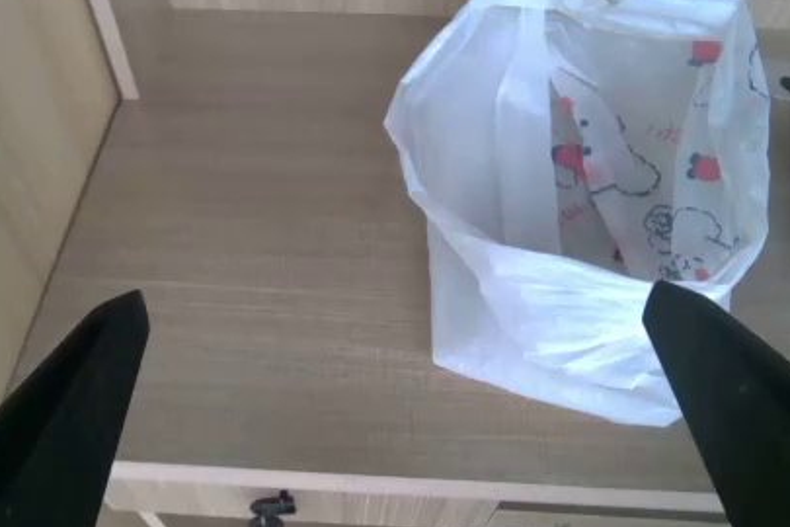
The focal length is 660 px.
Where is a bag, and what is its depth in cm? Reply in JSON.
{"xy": [588, 188], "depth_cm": 46.8}
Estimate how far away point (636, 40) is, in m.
0.465
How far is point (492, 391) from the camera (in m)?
0.387
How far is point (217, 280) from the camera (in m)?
0.432
